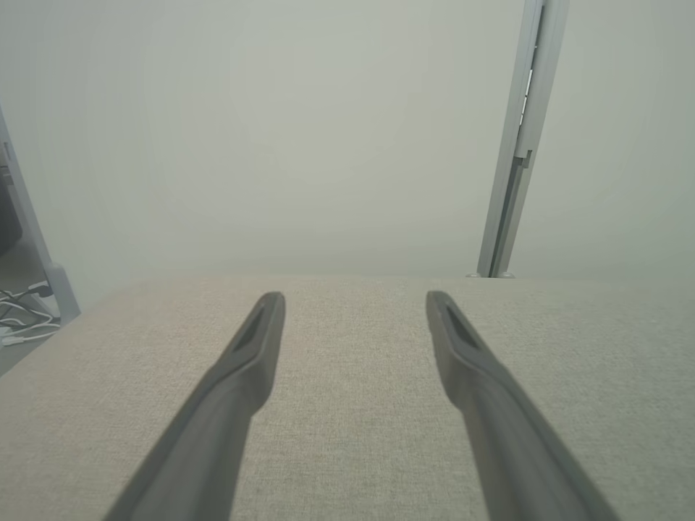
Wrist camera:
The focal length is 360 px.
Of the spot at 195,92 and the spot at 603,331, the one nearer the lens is the spot at 603,331.
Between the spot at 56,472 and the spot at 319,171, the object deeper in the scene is the spot at 319,171.
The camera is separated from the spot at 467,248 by 73.5 cm.
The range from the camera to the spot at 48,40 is 61.2 cm.
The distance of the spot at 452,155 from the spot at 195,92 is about 47.2 cm.
